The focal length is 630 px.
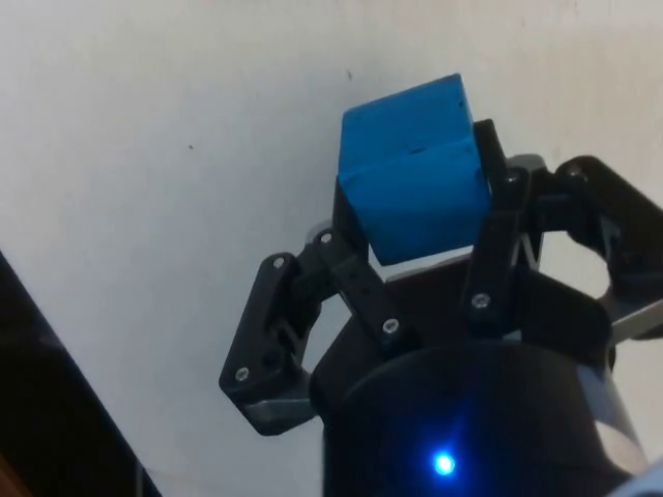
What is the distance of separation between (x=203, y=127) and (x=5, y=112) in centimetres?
12.8

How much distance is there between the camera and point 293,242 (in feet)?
1.45

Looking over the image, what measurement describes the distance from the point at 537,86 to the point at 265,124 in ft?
0.53

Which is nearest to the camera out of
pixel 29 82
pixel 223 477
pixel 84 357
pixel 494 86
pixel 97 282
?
pixel 494 86

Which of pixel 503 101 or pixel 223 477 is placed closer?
pixel 503 101

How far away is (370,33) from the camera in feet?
1.16

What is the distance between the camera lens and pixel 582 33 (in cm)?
34.3

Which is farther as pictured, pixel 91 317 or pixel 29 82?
pixel 91 317

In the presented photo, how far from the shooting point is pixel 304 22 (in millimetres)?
354

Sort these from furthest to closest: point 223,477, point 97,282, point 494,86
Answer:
point 223,477 > point 97,282 > point 494,86

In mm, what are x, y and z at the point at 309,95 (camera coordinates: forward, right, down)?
(378, -15, -98)

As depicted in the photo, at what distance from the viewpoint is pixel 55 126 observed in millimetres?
409

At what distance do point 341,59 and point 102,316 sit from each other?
282 mm

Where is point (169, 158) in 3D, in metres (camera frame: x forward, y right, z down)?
(0.413, -0.107, -0.066)

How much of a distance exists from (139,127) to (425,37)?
18.6 cm

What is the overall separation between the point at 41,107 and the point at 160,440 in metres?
0.32

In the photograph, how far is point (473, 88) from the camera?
1.202 ft

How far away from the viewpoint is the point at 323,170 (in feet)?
1.33

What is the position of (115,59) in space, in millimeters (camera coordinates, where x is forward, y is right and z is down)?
(378, -130, -119)

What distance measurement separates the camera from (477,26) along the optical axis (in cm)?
34.6

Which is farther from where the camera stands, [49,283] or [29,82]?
[49,283]

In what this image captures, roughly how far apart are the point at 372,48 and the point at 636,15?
0.14 m

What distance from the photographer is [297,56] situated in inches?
14.39
